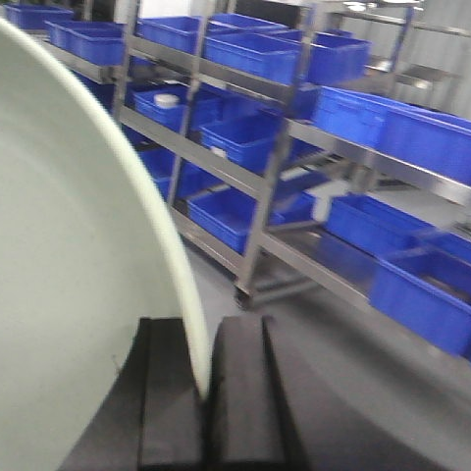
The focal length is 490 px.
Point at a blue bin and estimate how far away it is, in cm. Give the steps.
Location: (374, 226)
Opposite edges: (330, 207), (414, 245)
Size in pixels = √((414 − 330)² + (245 − 207)²) = 92 px
Actual size ≈ 38.1 cm
Depth = focal length × actual size ÷ size in pixels = 490 × 38.1 ÷ 92 = 202.9 cm
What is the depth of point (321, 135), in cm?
177.6
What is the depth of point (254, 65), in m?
2.051
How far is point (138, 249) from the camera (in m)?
0.125
